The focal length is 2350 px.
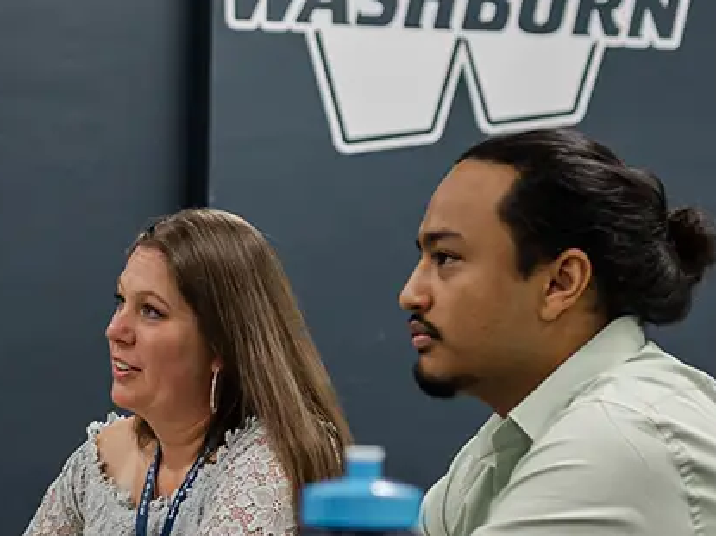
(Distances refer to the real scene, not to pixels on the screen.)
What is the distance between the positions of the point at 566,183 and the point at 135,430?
109 centimetres

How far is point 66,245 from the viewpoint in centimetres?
543

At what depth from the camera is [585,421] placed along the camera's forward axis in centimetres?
243

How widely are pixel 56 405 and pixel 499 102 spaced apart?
121 centimetres

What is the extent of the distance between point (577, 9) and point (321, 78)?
61cm

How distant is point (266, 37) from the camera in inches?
211

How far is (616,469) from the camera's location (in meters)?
2.37

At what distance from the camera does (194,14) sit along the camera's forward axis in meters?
5.56

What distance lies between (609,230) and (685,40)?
3.06 meters

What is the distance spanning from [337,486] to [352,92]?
13.3 feet

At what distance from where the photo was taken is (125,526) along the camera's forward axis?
3.38m

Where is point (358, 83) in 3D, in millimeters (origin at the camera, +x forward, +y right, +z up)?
(5386, -6, 413)

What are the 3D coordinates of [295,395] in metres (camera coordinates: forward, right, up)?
(3.27, -0.09, -0.18)

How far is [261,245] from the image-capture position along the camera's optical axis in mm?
3350

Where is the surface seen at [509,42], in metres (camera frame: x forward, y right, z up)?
(5.47, 0.33, 0.51)

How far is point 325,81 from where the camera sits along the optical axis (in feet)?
17.6

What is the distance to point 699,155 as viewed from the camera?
561cm

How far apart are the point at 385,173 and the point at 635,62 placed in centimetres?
65
